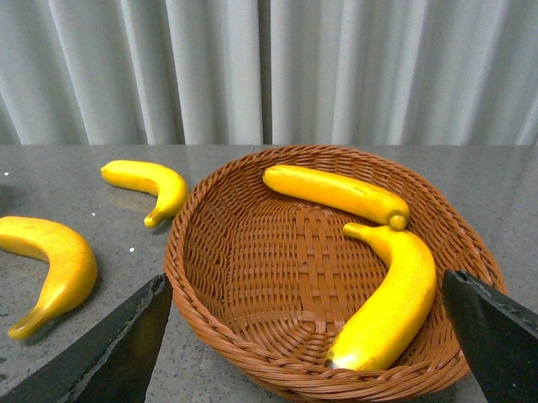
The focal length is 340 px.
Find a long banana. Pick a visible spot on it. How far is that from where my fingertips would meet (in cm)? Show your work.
Where the fingertips would meet: pixel (295, 280), depth ≈ 10.0 cm
Long banana: pixel (356, 196), depth ≈ 37.0 cm
Forward = object depth − fingertip depth = 37.0 − 10.0 = 27.0 cm
Right of the fingertips ≈ 8.8 cm
Down from the fingertips ≈ -3.2 cm
Total distance = √(forward² + right² + down²) = √(27.0² + 8.8² + (-3.2)²) = 28.6 cm
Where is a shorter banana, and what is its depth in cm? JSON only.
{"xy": [155, 180], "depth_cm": 44.8}
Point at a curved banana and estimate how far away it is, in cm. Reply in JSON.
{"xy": [372, 339], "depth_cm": 21.1}
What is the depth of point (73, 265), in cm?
29.9
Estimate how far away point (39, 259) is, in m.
0.354
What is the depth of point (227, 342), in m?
0.186
